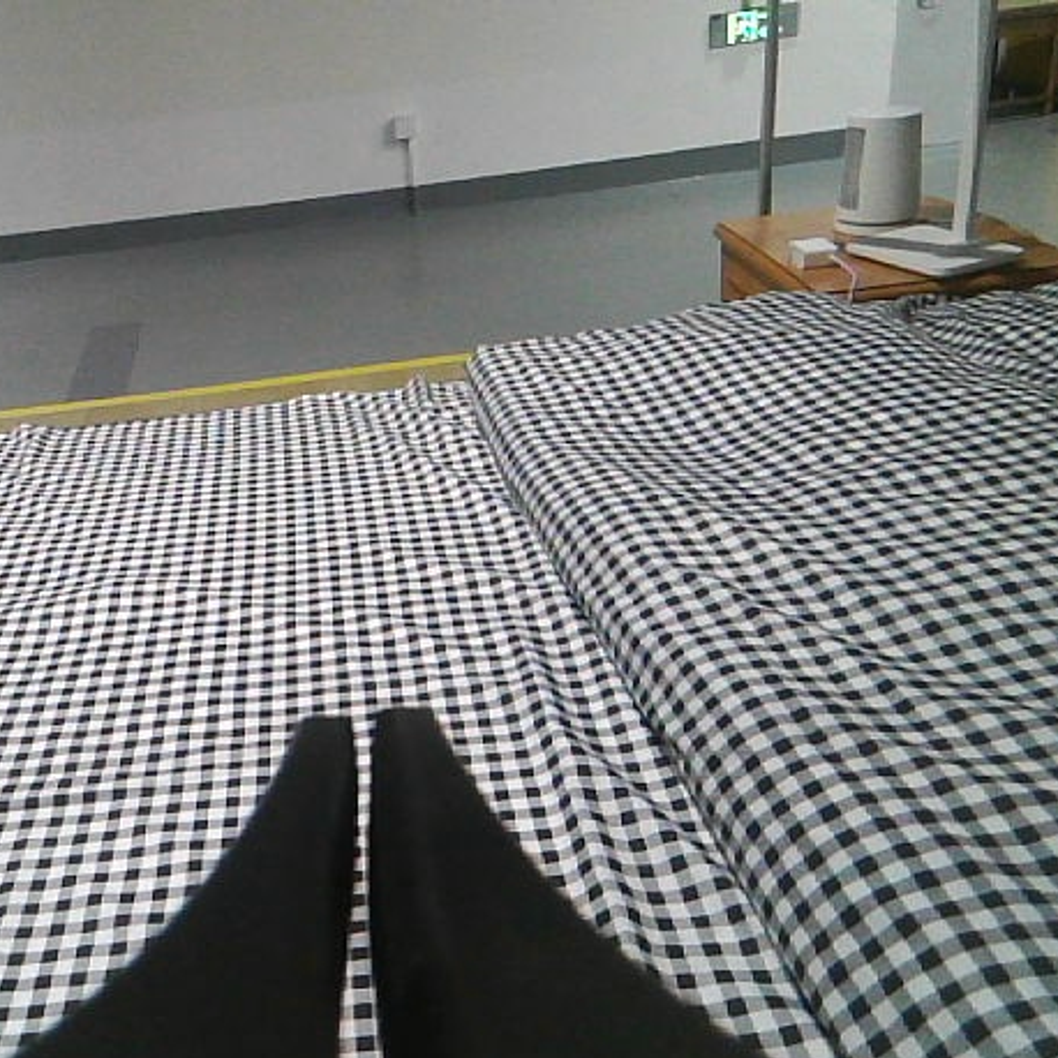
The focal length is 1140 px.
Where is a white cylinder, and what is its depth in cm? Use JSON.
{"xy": [885, 139], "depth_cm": 183.2}
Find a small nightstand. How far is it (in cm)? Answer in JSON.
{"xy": [756, 241], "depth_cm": 194.4}
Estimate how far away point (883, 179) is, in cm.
185.8
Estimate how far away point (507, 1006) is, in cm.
6.8
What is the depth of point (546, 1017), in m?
0.066
